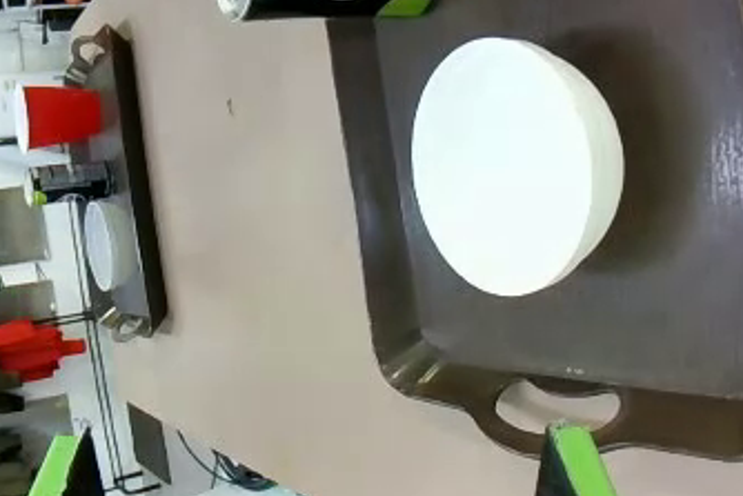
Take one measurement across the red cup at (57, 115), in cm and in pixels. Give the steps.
Real size ≈ 7.6 cm
Endpoints: (57, 87), (57, 145)
Size in the image = 145 - 87 = 58 px
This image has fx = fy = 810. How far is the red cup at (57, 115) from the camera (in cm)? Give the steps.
Depth = focal length * real size / size in the image = 810 * 7.6 / 58 = 106.1 cm
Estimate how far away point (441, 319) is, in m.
0.48
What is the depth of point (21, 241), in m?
4.32
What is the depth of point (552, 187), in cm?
31.4
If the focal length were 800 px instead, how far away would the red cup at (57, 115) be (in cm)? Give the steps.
Depth = focal length * real size / size in the image = 800 * 7.6 / 58 = 104.8 cm
